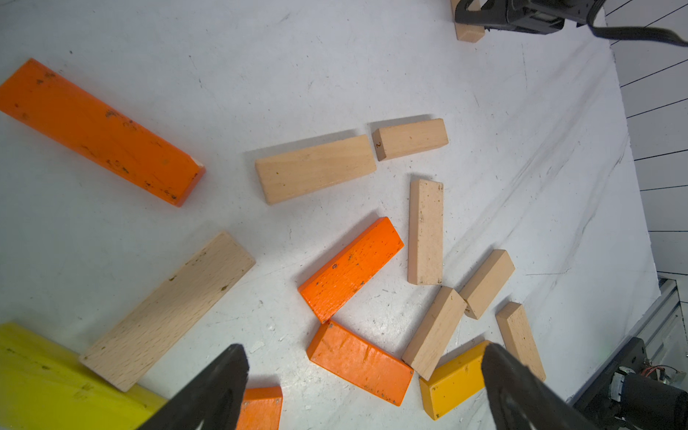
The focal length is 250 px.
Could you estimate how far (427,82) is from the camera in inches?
9.71

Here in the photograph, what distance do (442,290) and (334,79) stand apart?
0.20 meters

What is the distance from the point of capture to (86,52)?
5.97 inches

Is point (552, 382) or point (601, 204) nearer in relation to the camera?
point (552, 382)

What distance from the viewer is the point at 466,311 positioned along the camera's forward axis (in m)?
0.24

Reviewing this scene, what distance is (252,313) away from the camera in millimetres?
176

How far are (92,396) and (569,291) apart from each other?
1.546 ft

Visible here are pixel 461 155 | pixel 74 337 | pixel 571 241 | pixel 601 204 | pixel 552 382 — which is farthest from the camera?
pixel 601 204

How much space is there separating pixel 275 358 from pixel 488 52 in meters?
0.37

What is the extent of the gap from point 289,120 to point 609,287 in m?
0.51

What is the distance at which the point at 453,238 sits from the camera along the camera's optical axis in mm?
248

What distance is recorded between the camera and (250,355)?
17.4 cm

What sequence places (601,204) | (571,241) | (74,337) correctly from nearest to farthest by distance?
(74,337)
(571,241)
(601,204)

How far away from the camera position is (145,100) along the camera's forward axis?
0.527ft

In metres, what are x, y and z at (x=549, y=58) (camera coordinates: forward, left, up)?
(0.332, -0.290, 0.207)

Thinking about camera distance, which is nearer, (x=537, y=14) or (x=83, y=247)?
(x=83, y=247)

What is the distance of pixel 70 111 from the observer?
0.14 metres

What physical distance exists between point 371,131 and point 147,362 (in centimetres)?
21.3

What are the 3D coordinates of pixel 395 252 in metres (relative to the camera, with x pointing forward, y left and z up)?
(0.205, -0.044, -0.030)

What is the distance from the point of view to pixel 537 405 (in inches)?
2.45

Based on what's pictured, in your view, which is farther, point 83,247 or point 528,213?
point 528,213

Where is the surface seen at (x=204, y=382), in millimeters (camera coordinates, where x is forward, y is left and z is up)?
(77, 42, -47)

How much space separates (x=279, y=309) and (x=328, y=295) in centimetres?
3.7
